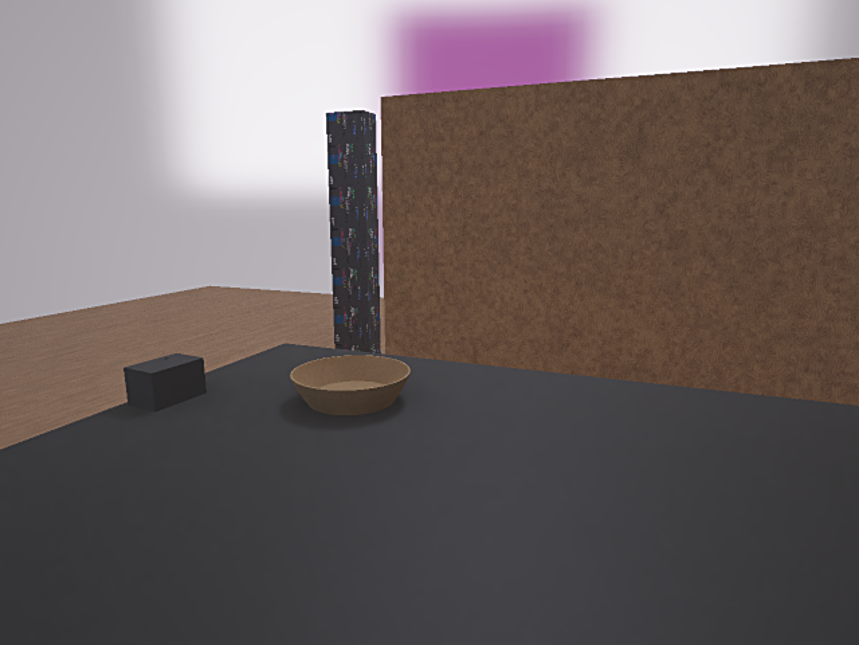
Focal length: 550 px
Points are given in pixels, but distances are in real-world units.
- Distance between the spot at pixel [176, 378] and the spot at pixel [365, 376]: 189 mm
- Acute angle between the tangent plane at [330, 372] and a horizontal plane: 61 deg
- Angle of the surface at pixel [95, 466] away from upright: 90 deg
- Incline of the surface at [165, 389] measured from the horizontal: 90 deg
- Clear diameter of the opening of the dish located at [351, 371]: 115 mm
